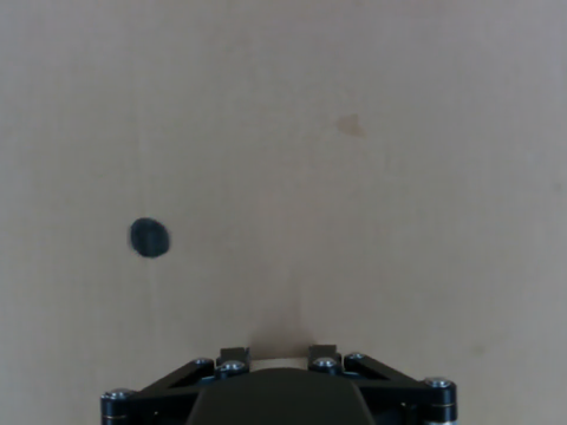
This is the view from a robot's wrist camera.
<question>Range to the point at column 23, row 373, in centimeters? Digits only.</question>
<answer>25.1</answer>
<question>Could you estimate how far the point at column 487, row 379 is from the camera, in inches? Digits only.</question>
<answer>9.8</answer>
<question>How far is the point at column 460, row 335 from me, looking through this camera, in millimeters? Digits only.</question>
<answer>248</answer>
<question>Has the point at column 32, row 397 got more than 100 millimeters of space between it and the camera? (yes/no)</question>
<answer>Yes</answer>
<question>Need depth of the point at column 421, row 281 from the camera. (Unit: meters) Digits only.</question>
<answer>0.247</answer>
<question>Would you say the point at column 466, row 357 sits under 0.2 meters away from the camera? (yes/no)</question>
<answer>No</answer>
